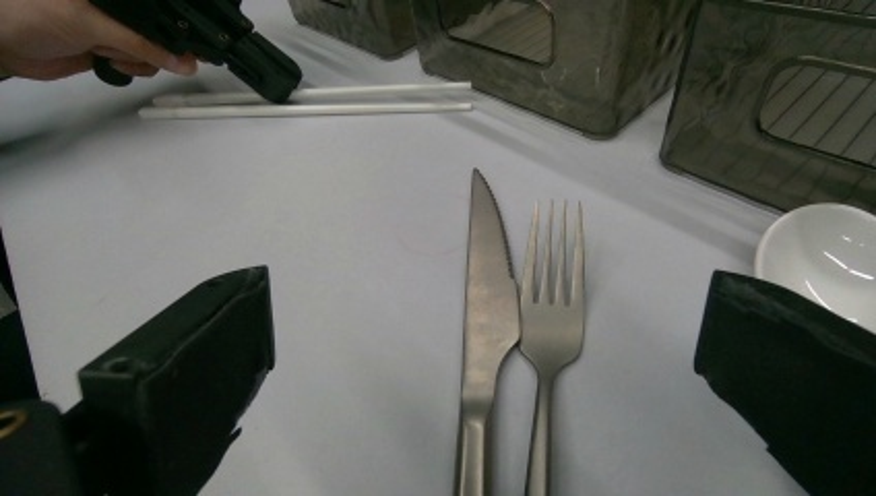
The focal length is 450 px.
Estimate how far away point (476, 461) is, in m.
0.134
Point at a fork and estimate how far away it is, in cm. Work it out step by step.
Pixel: (552, 308)
Edges: (521, 349), (581, 349)
Size in pixels = 581 - 521 = 60 px
Actual size ≈ 2.0 cm
Depth = focal length · actual size / size in pixels = 450 · 2.0 / 60 = 15.0 cm
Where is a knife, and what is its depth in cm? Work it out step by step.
Pixel: (490, 331)
Edges: (463, 332), (517, 335)
Size in pixels = √((517 - 463)² + (335 - 332)²) = 54 px
Actual size ≈ 1.9 cm
Depth = focal length · actual size / size in pixels = 450 · 1.9 / 54 = 15.8 cm
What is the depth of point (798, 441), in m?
0.069
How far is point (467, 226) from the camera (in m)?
0.203
